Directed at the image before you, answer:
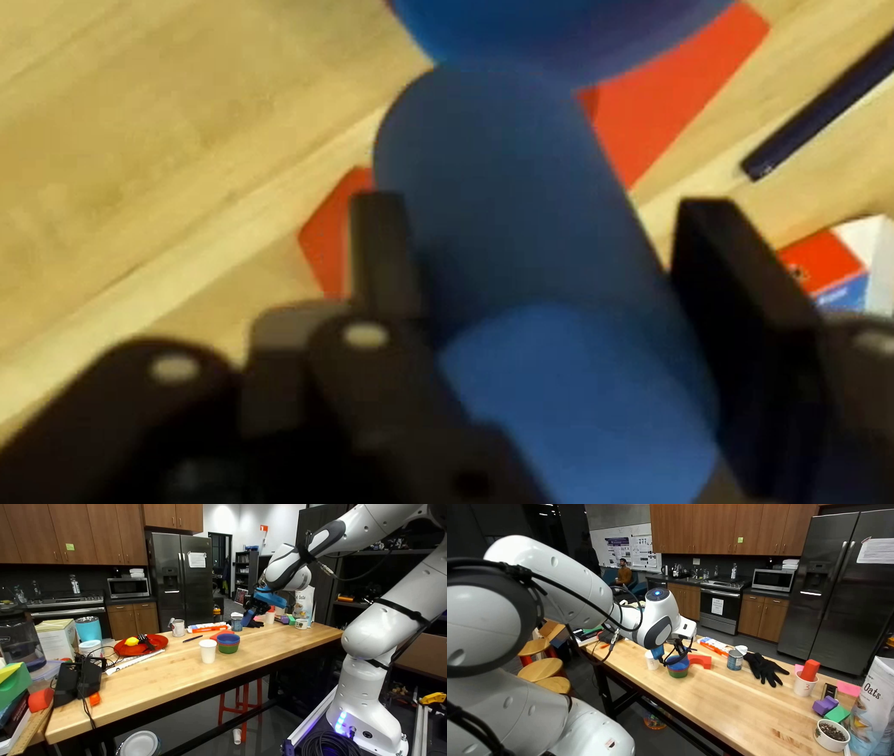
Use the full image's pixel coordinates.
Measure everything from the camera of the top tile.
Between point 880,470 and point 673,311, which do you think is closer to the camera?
point 880,470

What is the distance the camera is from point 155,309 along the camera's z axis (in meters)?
0.409

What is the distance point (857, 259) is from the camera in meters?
0.573

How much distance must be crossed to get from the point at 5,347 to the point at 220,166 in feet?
0.301

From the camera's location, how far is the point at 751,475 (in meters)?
0.148

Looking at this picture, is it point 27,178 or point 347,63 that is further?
point 347,63

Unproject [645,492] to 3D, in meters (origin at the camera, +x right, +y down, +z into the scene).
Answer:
(0.022, 0.027, 0.147)

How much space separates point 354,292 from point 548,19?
0.673 feet

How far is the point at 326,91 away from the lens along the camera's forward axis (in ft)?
1.240

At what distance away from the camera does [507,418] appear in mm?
144

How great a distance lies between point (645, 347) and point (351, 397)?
0.042m

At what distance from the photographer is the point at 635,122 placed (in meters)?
0.397

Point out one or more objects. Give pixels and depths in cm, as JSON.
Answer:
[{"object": "blue cylinder", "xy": [540, 211], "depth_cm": 15.8}]

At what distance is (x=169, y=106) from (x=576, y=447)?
239 mm

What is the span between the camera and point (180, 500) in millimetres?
111

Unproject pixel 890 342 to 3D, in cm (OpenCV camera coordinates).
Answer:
(4.4, 0.9, 13.2)

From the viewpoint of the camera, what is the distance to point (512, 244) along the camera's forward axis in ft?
0.499

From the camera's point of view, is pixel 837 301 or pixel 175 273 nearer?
pixel 175 273
